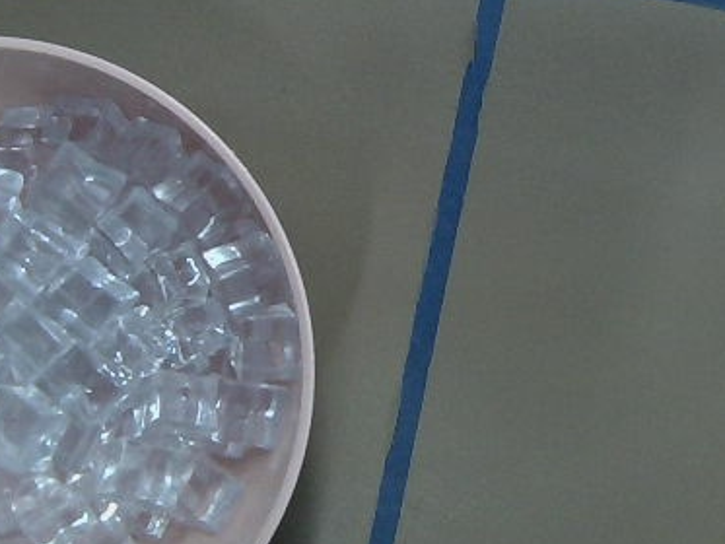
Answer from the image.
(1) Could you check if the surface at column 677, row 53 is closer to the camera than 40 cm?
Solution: Yes
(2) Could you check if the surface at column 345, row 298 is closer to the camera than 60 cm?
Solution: Yes
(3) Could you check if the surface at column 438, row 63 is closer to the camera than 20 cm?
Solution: No
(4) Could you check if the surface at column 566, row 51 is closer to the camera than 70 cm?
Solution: Yes
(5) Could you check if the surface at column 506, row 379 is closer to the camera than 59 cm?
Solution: Yes
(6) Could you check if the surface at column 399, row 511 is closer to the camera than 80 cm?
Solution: Yes
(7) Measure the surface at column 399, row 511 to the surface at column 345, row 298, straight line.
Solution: 8.9 cm
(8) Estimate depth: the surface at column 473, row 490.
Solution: 37.0 cm
